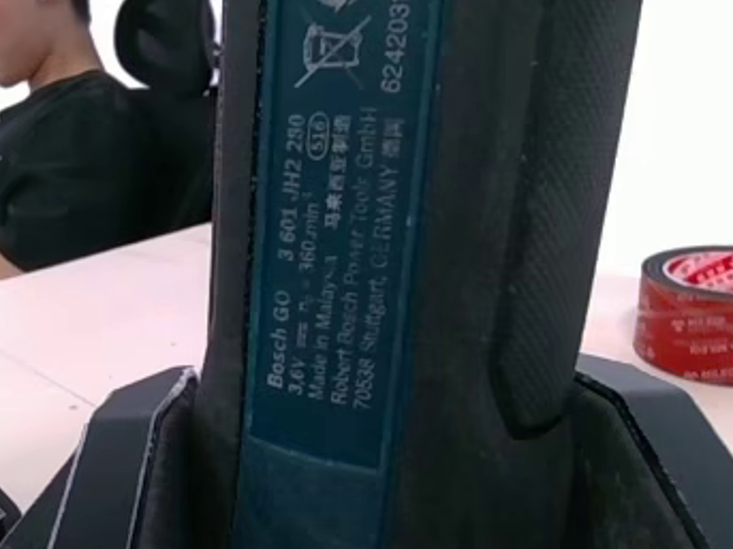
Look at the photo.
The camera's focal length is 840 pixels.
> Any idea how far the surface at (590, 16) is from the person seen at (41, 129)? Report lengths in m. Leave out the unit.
0.938
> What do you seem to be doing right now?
I seem to be holding up a Bosch power tool between my gripper's jaws.
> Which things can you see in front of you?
A Bosch tool, a red tape roll, a table, a person in black and gripper fingers.
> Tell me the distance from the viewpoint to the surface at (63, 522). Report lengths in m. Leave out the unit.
0.062
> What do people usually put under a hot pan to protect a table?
A trivet or heatproof mat.
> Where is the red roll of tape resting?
The red roll of tape is on the pale tabletop.
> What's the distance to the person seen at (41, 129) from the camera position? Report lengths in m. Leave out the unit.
0.912
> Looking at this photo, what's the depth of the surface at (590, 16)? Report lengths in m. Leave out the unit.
0.065
